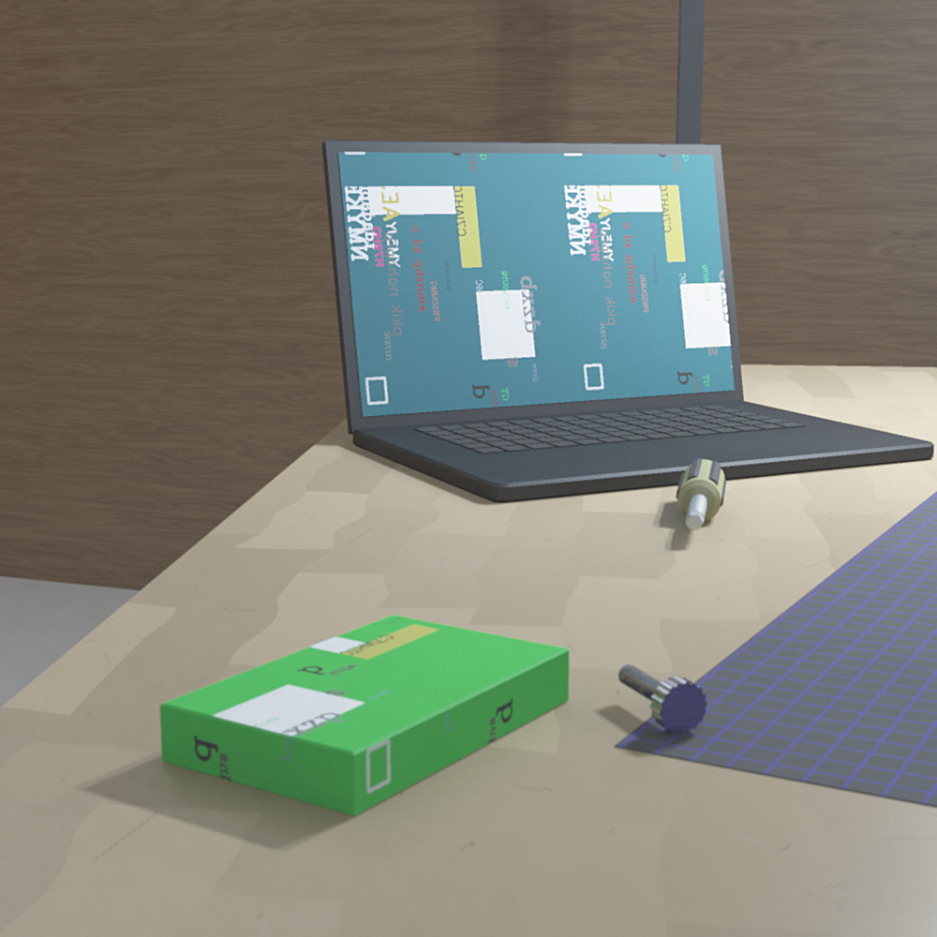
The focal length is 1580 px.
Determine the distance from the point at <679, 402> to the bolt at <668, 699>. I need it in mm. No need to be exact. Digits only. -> 728
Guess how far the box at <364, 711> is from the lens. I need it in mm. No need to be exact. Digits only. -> 519
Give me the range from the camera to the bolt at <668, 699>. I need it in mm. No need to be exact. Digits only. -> 552
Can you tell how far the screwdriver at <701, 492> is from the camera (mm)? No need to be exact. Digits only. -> 885
